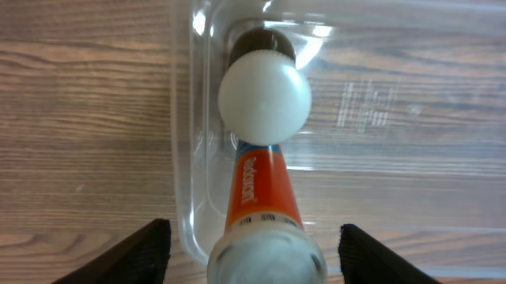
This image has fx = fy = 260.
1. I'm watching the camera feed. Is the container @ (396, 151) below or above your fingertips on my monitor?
Above
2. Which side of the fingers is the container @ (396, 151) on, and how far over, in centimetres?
11.9 right
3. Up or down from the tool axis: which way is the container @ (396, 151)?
down
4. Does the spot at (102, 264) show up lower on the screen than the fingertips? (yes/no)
Yes
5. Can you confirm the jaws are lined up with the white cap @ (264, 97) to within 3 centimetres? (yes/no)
No
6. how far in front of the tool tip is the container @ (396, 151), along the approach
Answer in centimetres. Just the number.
11.8
